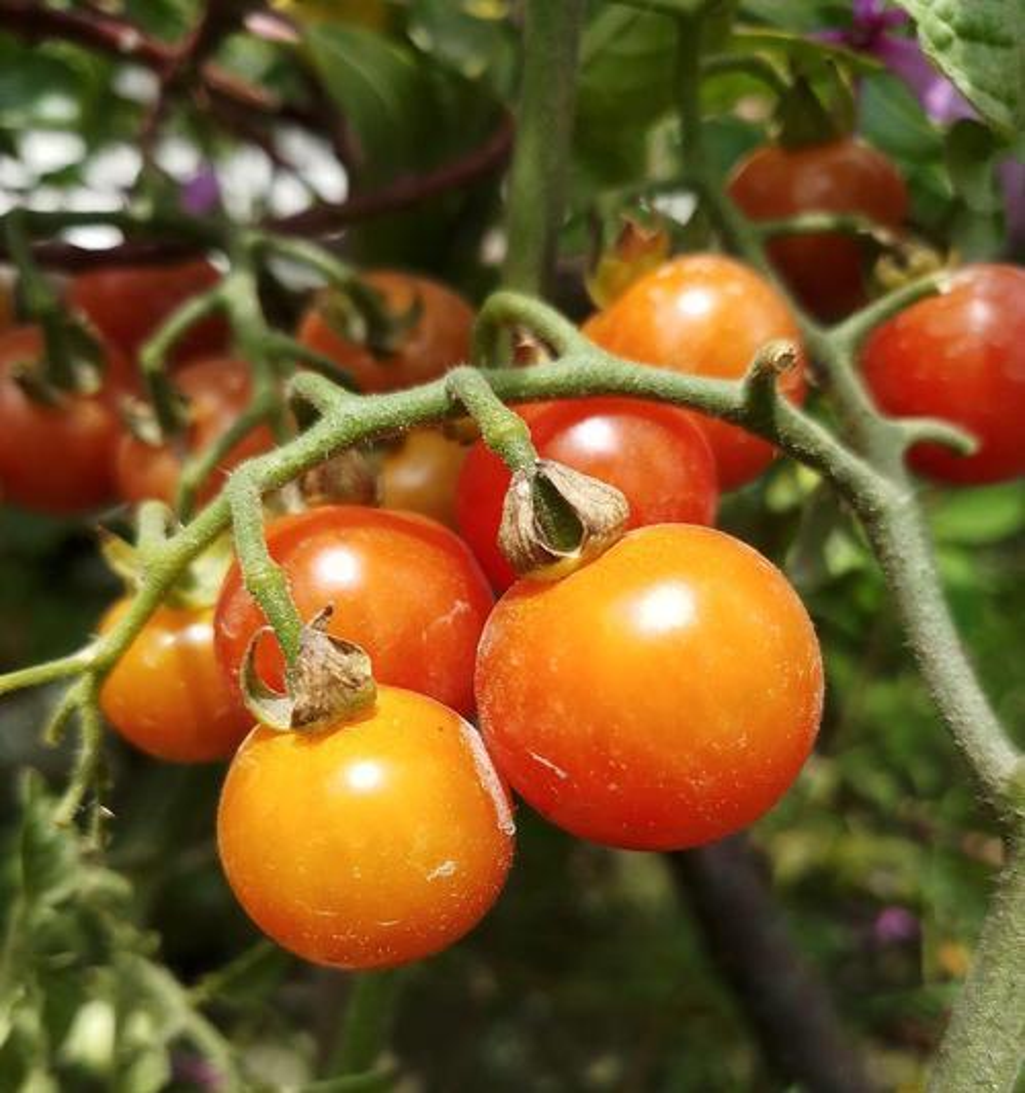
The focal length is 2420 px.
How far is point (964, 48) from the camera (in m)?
0.207
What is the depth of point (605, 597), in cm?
18.2
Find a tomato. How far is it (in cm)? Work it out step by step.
Position in the image: (650, 692)
Edges: (482, 729), (818, 651)
Apparent size = √((818 - 482)² + (729 - 651)²) = 345 px
Physical size ≈ 2.6 cm
Depth = focal length × physical size / apparent size = 2420 × 2.6 / 345 = 18.2 cm
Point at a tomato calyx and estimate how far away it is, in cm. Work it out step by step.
Position in the image: (310, 681)
Edges: (242, 700), (370, 665)
Apparent size = √((370 - 242)² + (700 - 665)²) = 133 px
Physical size ≈ 1.0 cm
Depth = focal length × physical size / apparent size = 2420 × 1.0 / 133 = 18.2 cm
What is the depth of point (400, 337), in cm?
25.1
